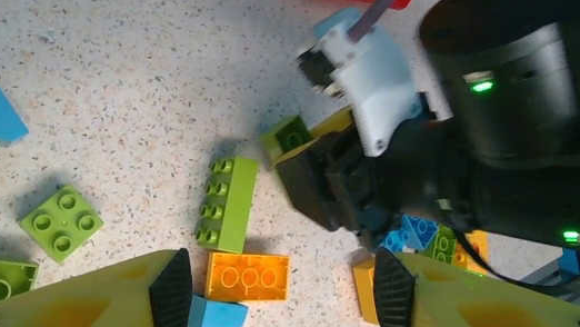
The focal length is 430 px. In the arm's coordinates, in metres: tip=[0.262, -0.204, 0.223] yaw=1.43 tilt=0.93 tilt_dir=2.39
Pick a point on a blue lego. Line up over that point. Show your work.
Blue lego: pixel (215, 326)
Spot straight below the gripper: (78, 237)
Gap right in the picture ≈ 0.083 m
Gap up in the picture ≈ -0.054 m
Picture right, in the arm's axes = (cos(yaw), sin(yaw)) = (cos(1.43), sin(1.43)) = (0.140, 0.990)
Picture up, in the arm's axes = (-sin(yaw), cos(yaw)) = (-0.990, 0.140)
Move = gap right · picture right + gap up · picture up = 0.083 · (0.140, 0.990) + (-0.054) · (-0.990, 0.140) = (0.065, 0.075) m
New position = tip + move = (0.262, -0.204) + (0.065, 0.075) = (0.327, -0.129) m
Distance to move = √(0.065² + 0.075²) = 0.099 m
Lined up already (within 0.02 m)? 0.099 ≥ 0.02, so no
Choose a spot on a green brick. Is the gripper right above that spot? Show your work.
Green brick: pixel (222, 228)
Spot straight below the gripper: (78, 237)
Gap right in the picture ≈ 0.086 m
Gap up in the picture ≈ 0.006 m
Picture right, in the arm's axes = (cos(yaw), sin(yaw)) = (cos(1.43), sin(1.43)) = (0.140, 0.990)
Picture up, in the arm's axes = (-sin(yaw), cos(yaw)) = (-0.990, 0.140)
Move = gap right · picture right + gap up · picture up = 0.086 · (0.140, 0.990) + 0.006 · (-0.990, 0.140) = (0.006, 0.086) m
New position = tip + move = (0.262, -0.204) + (0.006, 0.086) = (0.268, -0.118) m
Distance to move = √(0.006² + 0.086²) = 0.086 m
Lined up (within 0.02 m)? 0.086 ≥ 0.02, so no
